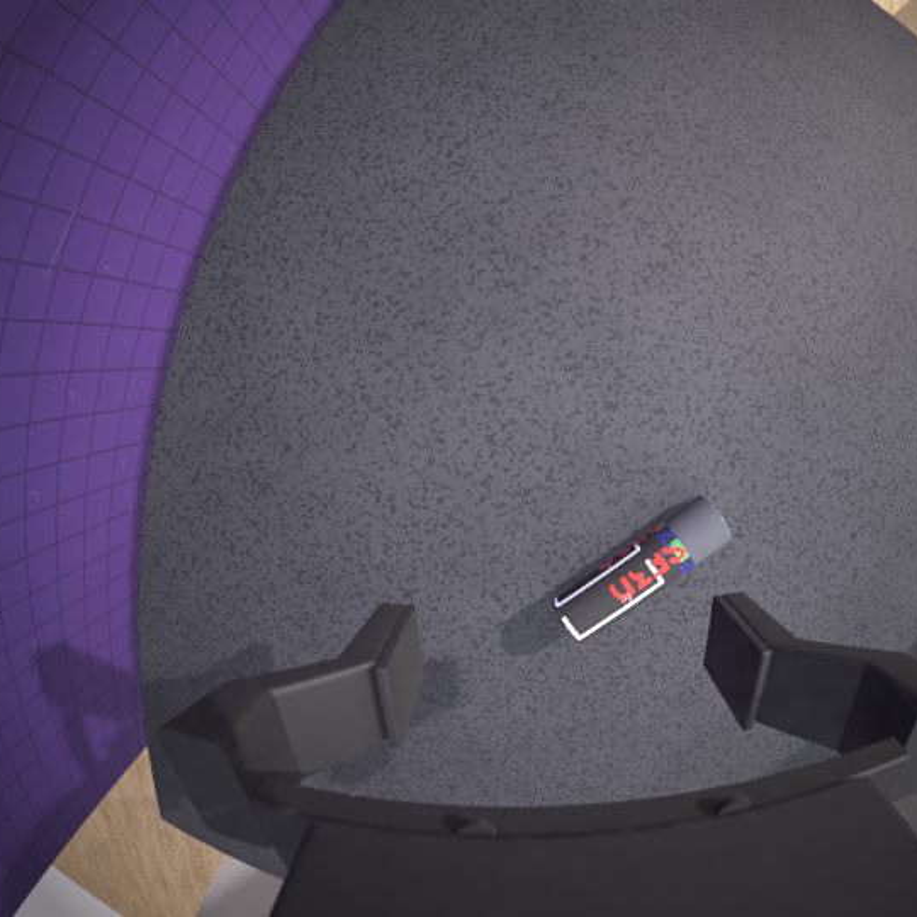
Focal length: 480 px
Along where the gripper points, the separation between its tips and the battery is 4.9 centimeters.
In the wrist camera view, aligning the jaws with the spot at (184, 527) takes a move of 16.4 centimeters to the left and 0.6 centimeters up.
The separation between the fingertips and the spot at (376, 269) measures 14.2 centimeters.
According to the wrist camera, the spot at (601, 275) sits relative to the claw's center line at 10.4 centimeters up.
